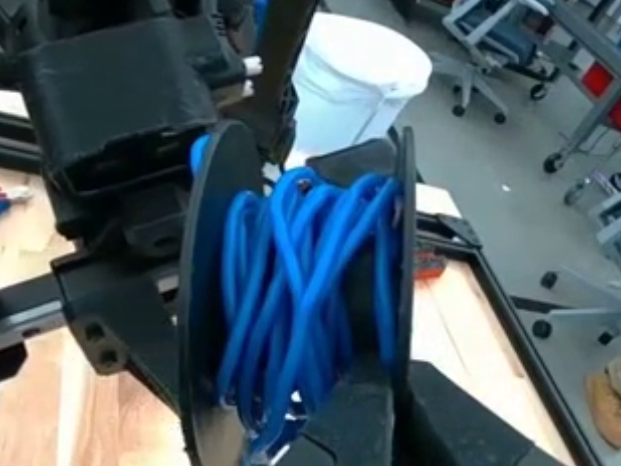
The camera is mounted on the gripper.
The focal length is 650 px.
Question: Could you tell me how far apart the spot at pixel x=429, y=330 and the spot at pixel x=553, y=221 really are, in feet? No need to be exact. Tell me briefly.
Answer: Roughly 9ft in a straight line.

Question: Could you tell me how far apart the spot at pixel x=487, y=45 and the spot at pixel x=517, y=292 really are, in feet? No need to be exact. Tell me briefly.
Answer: Roughly 6ft in a straight line.

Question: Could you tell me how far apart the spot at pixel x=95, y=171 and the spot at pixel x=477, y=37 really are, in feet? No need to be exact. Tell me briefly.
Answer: Roughly 12ft in a straight line.

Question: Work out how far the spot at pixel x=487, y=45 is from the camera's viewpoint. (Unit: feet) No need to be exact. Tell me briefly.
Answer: Maybe 12ft.

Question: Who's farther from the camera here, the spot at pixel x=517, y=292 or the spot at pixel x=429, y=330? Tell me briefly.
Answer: The spot at pixel x=517, y=292 is the more distant one.

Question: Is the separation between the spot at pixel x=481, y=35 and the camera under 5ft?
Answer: no

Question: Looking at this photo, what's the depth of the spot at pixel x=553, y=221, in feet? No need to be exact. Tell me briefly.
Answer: Roughly 10ft.

